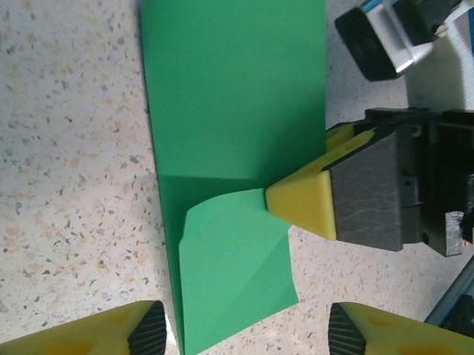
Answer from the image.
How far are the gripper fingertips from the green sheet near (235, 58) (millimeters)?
136mm from the fingertips.
